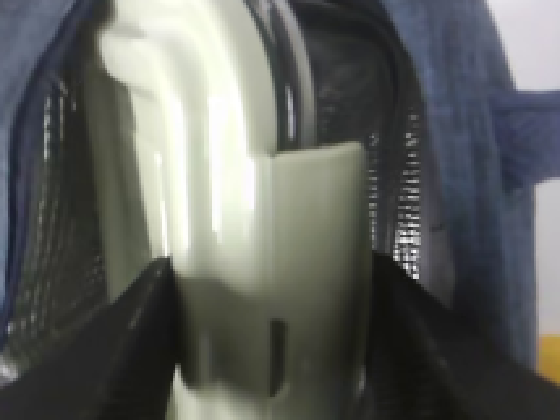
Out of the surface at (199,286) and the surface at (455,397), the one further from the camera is the surface at (199,286).
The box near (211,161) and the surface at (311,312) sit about 0.030 meters from each other.
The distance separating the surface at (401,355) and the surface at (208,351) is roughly 0.035 meters.
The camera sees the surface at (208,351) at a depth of 0.095 meters.
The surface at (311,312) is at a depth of 0.086 meters.
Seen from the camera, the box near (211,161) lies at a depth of 0.084 meters.
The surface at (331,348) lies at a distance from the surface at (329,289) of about 0.012 meters.
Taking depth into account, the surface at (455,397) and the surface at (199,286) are 0.045 meters apart.
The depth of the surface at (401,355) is 0.090 meters.
